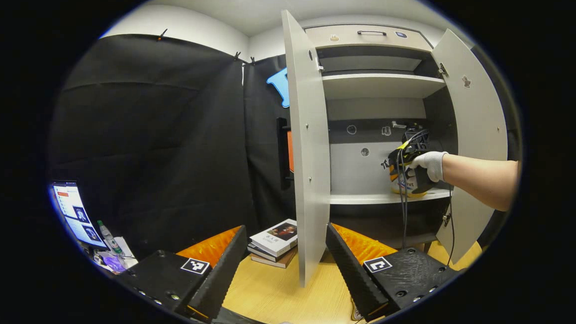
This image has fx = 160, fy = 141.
Has pixel [380, 60] got more than 30 centimetres of space between it and the camera? (Y/N) Answer: Y
Find the depth of pixel [416, 229]. Answer: 40.7 centimetres
Estimate how far from the lens pixel [181, 175] is. Answer: 60.8 centimetres
